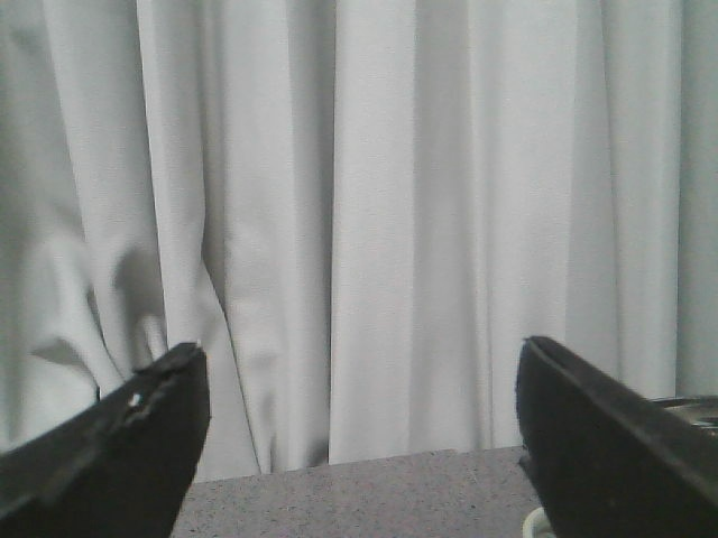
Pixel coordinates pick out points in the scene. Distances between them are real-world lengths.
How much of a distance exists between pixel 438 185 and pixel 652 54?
0.870 feet

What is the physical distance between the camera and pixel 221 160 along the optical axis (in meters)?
0.564

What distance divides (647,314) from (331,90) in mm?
434

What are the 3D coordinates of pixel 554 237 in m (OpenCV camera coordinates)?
(0.205, -0.010, 0.583)

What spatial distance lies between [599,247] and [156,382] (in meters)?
0.587

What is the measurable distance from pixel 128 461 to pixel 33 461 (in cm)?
1.2

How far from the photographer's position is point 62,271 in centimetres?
58.4

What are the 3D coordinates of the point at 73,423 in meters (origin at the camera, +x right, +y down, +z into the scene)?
(-0.038, 0.024, 0.075)

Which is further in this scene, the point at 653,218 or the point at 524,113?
the point at 653,218

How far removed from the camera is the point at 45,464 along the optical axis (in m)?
0.065

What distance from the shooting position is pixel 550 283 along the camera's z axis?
0.592 metres

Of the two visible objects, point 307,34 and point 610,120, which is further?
point 610,120

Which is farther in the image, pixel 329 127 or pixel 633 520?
pixel 329 127

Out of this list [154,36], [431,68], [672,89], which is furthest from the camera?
[672,89]

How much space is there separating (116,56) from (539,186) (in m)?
0.428

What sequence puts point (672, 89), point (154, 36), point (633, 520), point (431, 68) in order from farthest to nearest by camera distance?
point (672, 89), point (431, 68), point (154, 36), point (633, 520)

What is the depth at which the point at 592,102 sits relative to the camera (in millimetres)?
567

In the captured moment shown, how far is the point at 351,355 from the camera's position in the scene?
579mm

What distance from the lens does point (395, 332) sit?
576mm

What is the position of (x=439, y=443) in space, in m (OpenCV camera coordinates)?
(0.089, 0.221, 0.623)

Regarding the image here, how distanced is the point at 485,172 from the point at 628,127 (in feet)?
0.542

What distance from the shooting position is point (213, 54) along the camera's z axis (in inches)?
21.26

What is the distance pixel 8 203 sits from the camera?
57.1 centimetres
